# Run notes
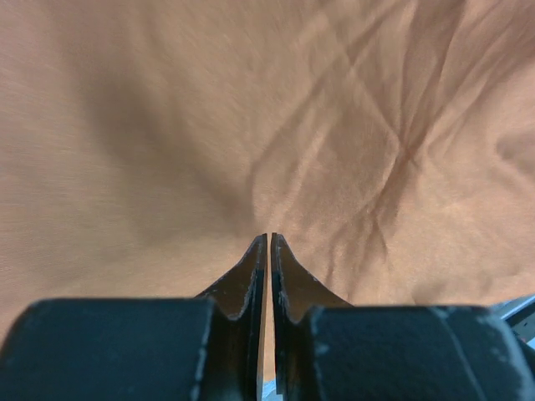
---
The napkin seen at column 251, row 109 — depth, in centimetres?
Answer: 14.7 cm
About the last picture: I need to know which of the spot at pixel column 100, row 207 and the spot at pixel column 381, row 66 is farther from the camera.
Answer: the spot at pixel column 381, row 66
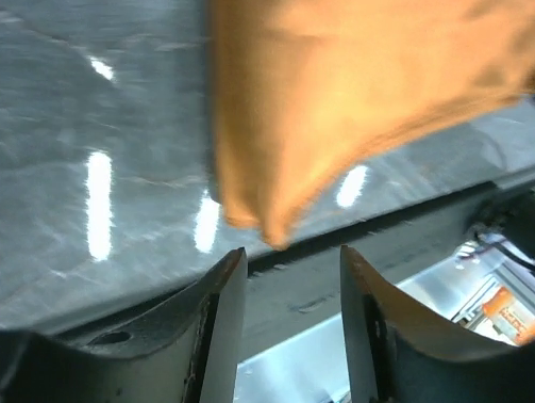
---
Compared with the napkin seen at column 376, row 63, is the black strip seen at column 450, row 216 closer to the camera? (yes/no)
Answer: no
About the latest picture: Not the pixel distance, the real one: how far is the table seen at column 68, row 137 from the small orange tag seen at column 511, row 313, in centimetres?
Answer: 121.2 cm
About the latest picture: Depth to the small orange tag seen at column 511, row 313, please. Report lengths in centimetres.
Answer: 105.9 cm
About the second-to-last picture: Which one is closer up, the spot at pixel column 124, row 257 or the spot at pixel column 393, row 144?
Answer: the spot at pixel column 124, row 257
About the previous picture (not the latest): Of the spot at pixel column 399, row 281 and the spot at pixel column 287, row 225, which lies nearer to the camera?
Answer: the spot at pixel column 287, row 225
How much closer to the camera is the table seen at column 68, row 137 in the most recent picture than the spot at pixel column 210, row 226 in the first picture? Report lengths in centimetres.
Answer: 3.5 cm
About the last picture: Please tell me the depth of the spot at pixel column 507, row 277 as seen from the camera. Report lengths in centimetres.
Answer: 81.8 cm
